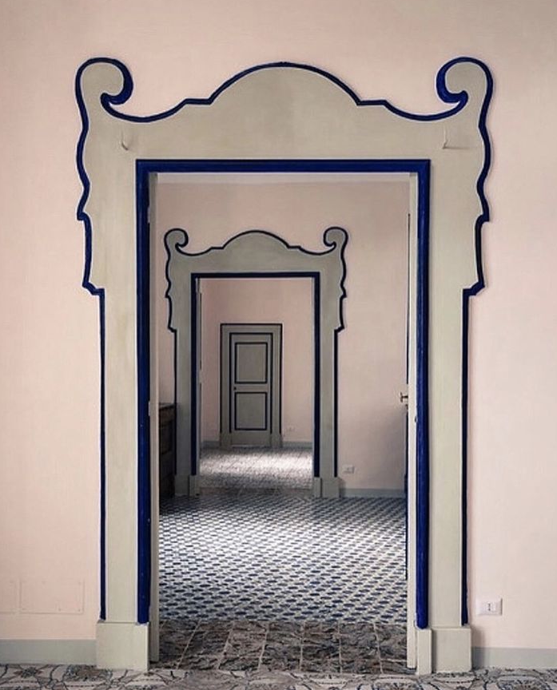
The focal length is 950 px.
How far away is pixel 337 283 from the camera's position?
9.34 m

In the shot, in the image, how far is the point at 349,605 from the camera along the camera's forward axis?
5623 millimetres

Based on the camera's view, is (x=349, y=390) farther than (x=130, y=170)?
Yes

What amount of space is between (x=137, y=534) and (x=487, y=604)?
1.68 meters

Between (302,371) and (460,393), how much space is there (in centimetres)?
1048

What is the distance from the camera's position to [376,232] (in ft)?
30.7

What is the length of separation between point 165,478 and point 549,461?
216 inches

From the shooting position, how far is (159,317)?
974 centimetres

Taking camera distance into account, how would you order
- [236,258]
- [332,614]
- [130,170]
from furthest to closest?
[236,258]
[332,614]
[130,170]

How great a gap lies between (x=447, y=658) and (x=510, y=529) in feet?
2.18

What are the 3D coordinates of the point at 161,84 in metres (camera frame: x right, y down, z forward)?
(-0.54, -1.21, 4.39)

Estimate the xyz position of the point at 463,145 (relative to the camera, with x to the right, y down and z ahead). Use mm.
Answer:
(849, -917, 4357)

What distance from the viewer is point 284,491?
10084mm

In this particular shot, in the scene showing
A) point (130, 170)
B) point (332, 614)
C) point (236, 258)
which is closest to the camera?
point (130, 170)

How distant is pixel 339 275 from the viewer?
30.7 ft

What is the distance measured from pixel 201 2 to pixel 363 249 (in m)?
5.14

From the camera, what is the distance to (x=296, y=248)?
931 centimetres

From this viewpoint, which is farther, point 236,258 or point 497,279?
point 236,258

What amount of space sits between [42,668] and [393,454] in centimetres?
561

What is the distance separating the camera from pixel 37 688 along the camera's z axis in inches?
165

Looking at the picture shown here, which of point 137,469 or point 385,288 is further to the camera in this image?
point 385,288

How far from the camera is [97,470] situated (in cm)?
448

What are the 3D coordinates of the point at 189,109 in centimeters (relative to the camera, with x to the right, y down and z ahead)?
(-41, -108, 436)
